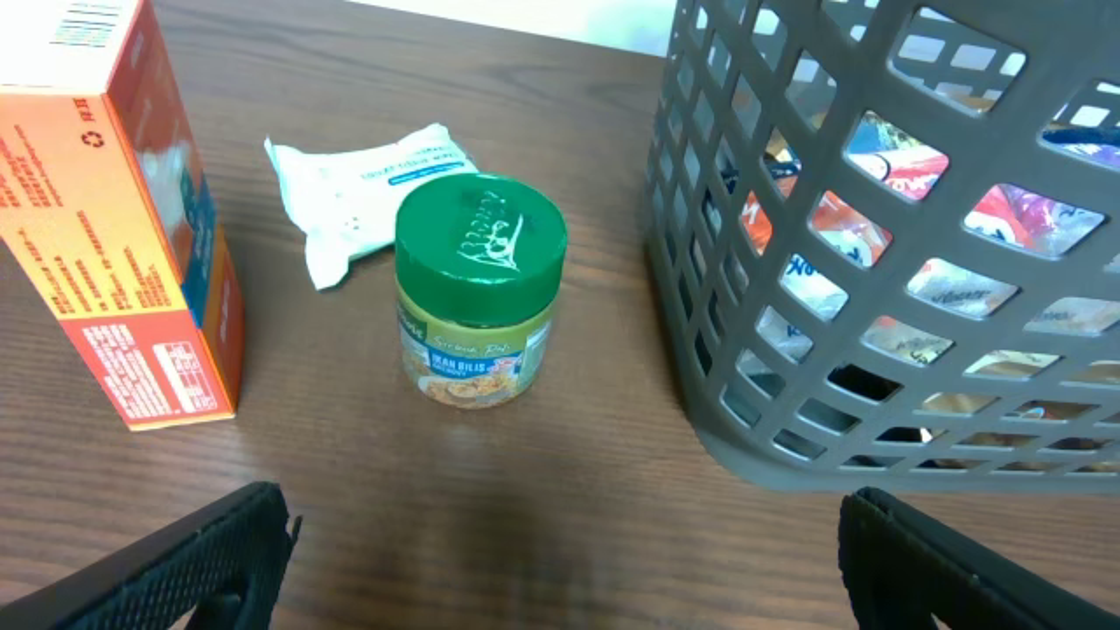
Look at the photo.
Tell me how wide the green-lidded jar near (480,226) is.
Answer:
60 mm
